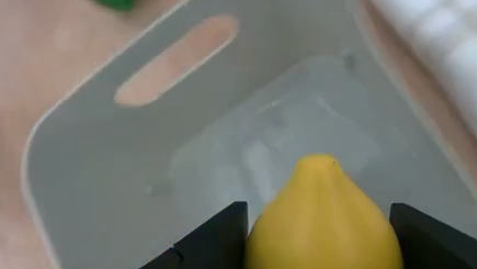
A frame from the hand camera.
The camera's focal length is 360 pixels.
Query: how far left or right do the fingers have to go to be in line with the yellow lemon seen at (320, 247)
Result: Probably 0.004 m left.
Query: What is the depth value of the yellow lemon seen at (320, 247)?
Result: Its depth is about 0.078 m.
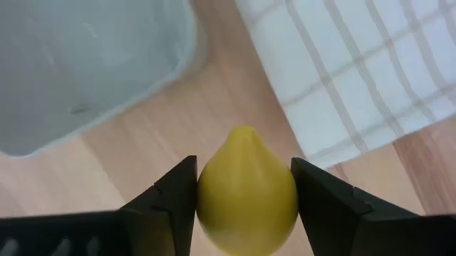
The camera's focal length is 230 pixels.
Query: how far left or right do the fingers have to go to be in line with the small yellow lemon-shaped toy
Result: Probably 0.004 m left.
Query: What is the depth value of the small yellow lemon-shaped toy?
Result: Its depth is about 0.079 m.
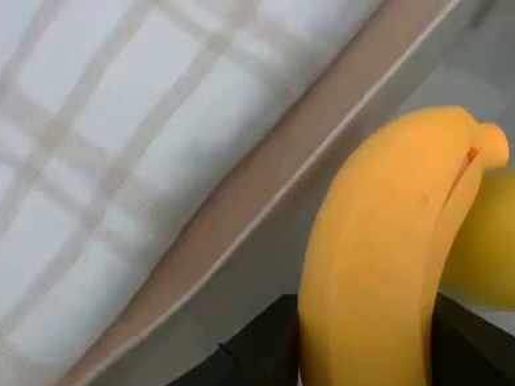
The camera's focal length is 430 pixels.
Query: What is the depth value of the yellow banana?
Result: Its depth is about 0.079 m.
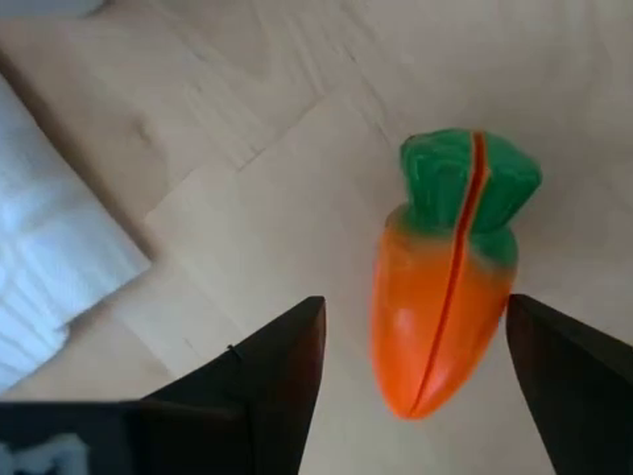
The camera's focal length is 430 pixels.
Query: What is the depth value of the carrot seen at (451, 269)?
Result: Its depth is about 0.098 m.
